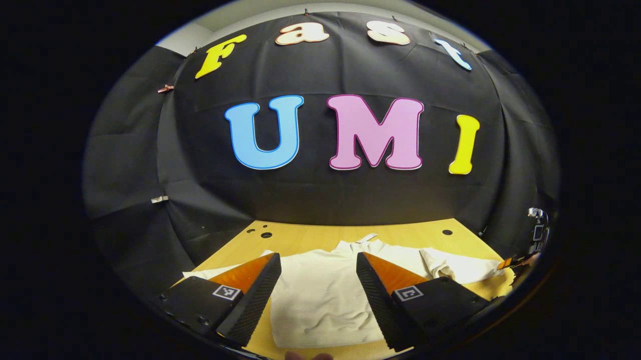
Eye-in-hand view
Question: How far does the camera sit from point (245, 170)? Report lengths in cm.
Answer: Approx. 64.3 centimeters

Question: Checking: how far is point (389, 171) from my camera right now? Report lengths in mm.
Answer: Approx. 568 millimeters

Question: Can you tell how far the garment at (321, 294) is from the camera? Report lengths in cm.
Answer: Approx. 32.4 centimeters

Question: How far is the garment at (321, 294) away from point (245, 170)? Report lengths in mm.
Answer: Approx. 605 millimeters

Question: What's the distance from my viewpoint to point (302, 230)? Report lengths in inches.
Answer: Approx. 28.4 inches

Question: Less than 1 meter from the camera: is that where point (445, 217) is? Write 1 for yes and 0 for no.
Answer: 1

